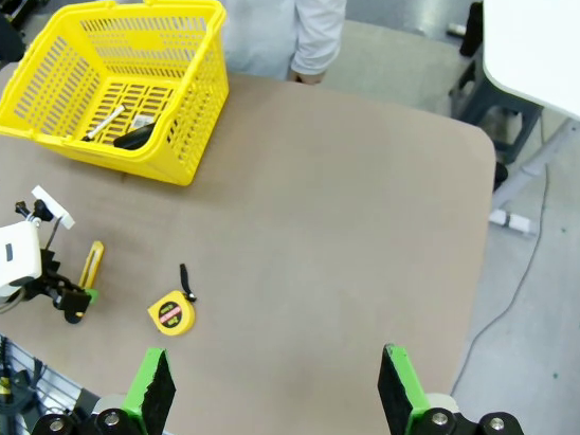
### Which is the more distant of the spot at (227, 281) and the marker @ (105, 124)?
I'd go with the marker @ (105, 124).

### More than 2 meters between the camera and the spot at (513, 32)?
No

